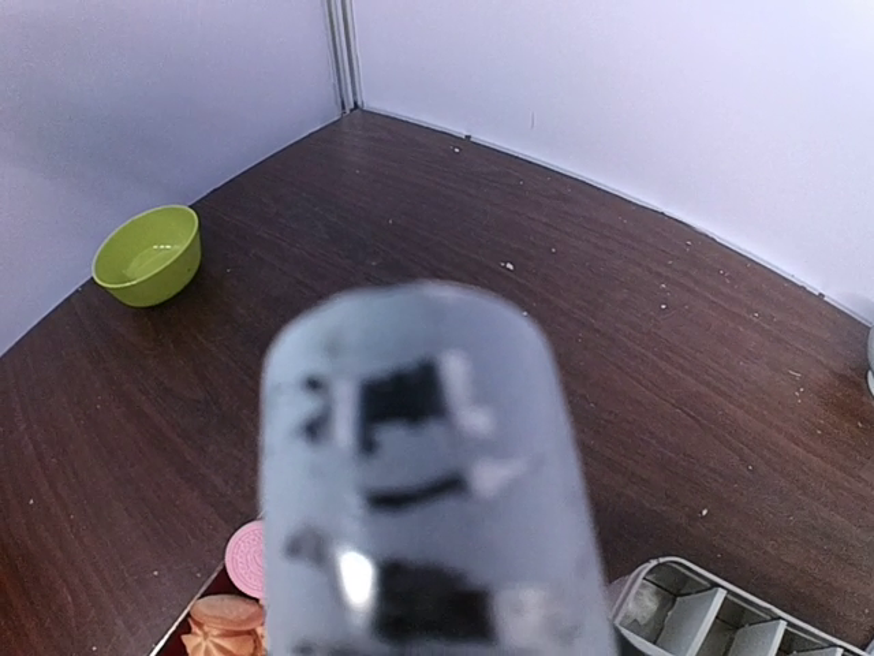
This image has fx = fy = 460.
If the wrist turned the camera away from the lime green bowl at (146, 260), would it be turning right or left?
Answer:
Right
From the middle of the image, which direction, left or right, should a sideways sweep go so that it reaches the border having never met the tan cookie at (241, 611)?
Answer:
Right
